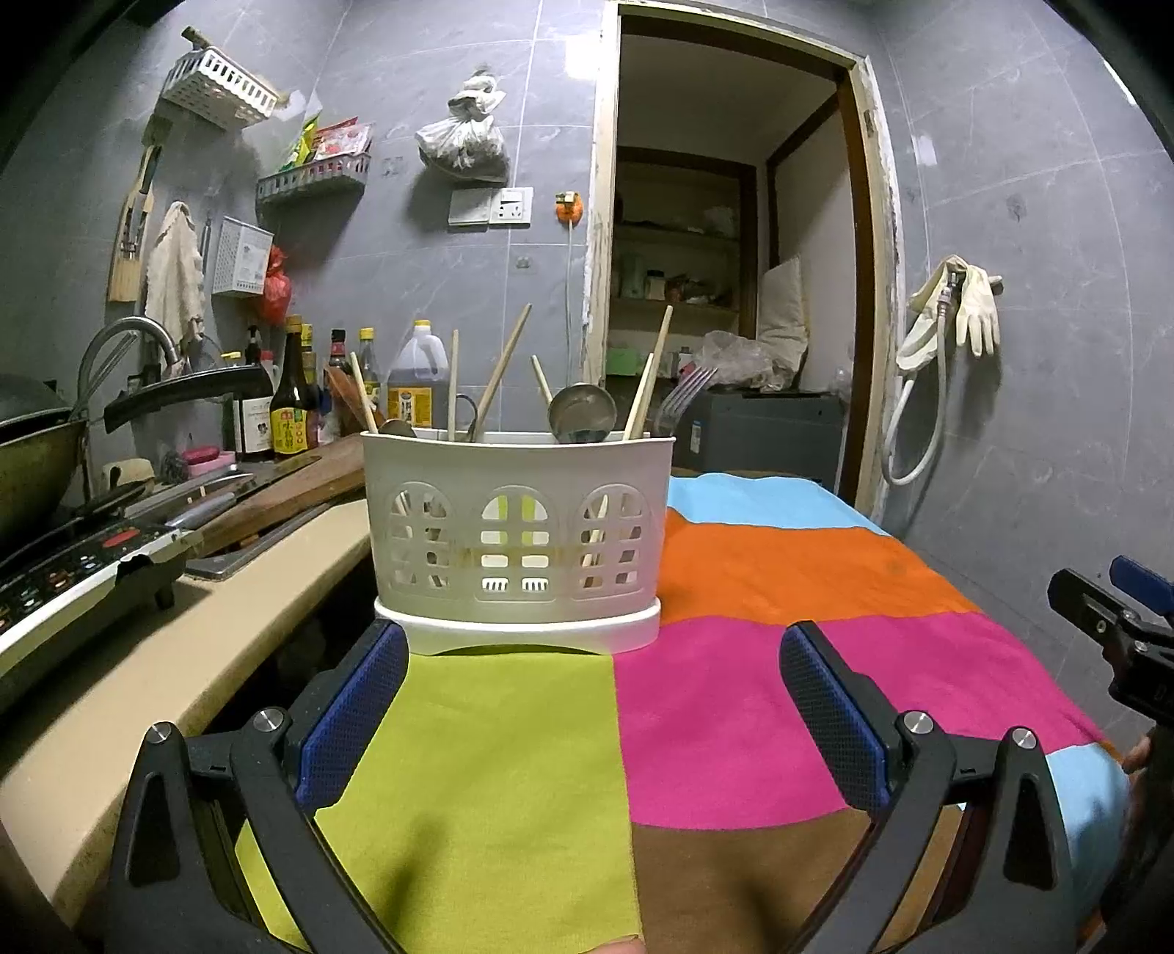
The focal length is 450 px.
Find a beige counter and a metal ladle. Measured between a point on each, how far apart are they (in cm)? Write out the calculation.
Beige counter: at (221, 624), depth ≈ 22.2 cm
Metal ladle: at (582, 415), depth ≈ 27.6 cm
Offset across the image ≈ 28.4 cm
Depth offset = 27.6 - 22.2 = 5.4 cm
Straight-line distance = sqrt(offset across the image^2 + depth offset^2) = sqrt(28.4^2 + 5.4^2) = 28.9 cm
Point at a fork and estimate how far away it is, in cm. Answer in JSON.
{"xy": [683, 397], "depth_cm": 148.8}
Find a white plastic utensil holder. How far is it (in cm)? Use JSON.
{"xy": [518, 540], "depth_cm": 23.7}
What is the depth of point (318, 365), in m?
0.82
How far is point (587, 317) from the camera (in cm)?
85.0
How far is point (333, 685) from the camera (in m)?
0.08
